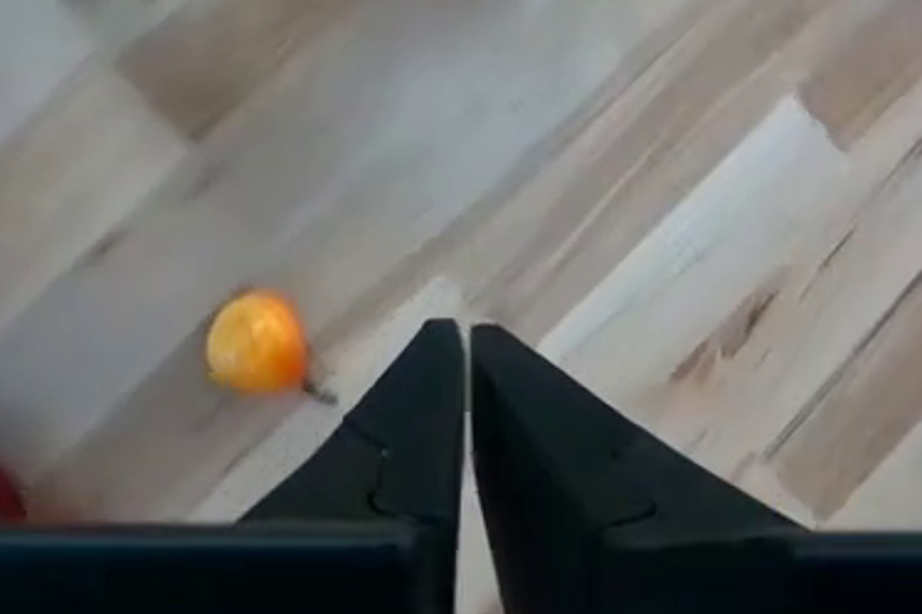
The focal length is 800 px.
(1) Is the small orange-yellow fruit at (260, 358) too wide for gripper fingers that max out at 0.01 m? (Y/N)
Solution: Y.
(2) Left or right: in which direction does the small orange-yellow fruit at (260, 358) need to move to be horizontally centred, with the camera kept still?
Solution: Right.
